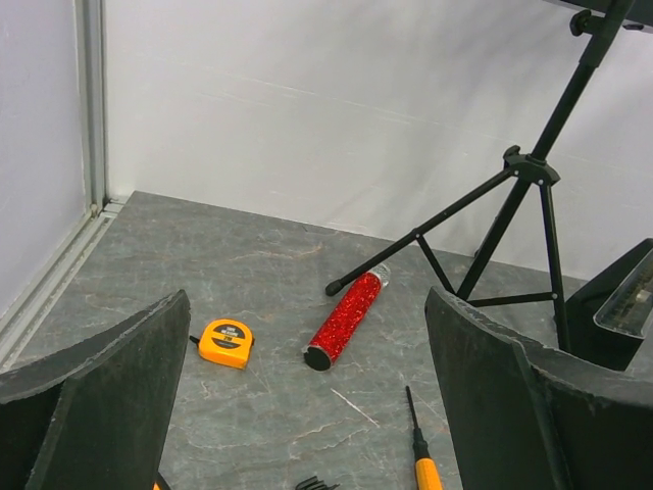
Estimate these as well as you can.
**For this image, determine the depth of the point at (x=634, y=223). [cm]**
85.4 cm

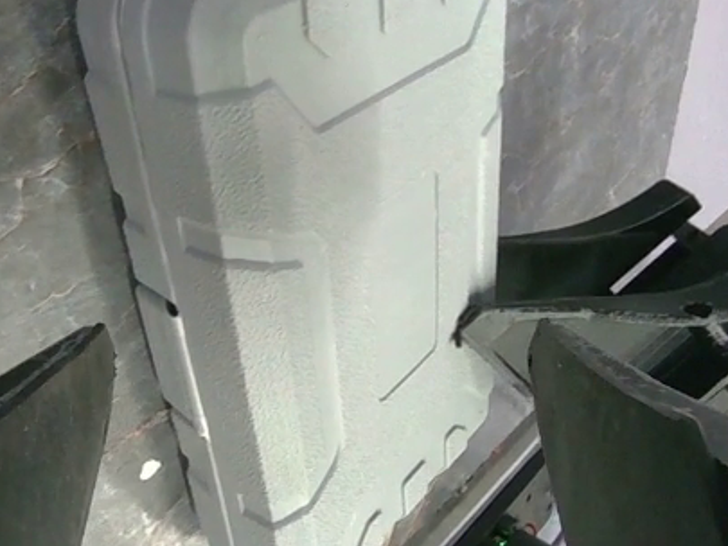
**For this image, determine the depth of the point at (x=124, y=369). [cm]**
21.1 cm

